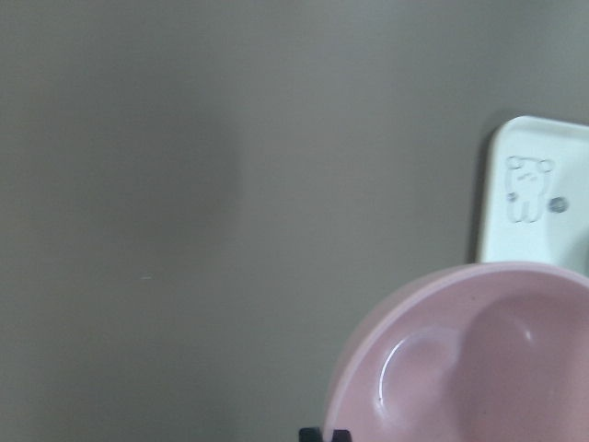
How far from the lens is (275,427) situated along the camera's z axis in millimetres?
344

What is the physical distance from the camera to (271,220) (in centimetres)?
33.0

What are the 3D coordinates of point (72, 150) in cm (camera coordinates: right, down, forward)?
(-14.4, -4.7, 27.6)

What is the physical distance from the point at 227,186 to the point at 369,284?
5.76 inches

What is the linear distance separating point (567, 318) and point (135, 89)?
0.925 ft

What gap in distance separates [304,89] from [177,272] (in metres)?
0.17

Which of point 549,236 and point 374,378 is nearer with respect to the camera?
point 374,378

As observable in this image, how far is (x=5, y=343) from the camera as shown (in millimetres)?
272

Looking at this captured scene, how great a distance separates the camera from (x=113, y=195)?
0.945ft

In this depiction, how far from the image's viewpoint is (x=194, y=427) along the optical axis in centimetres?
32.1

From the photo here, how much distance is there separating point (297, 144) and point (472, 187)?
17.7 cm

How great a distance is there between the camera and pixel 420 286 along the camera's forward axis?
0.18m

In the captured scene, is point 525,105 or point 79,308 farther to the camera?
point 525,105

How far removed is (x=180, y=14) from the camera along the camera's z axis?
11.58 inches

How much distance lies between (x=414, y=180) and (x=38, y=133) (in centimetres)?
28.6

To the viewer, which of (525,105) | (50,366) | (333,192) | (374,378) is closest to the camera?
(374,378)

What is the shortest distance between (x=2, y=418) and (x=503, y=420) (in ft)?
0.99

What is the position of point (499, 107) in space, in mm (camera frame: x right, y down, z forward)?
(191, -109, 399)

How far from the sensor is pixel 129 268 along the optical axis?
0.29 meters

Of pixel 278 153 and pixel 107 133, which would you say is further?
pixel 278 153

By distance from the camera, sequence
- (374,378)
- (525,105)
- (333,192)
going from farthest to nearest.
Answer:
(525,105) → (333,192) → (374,378)

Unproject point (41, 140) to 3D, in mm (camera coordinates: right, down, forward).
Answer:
(-159, -52, 269)

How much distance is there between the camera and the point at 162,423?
31.2 centimetres
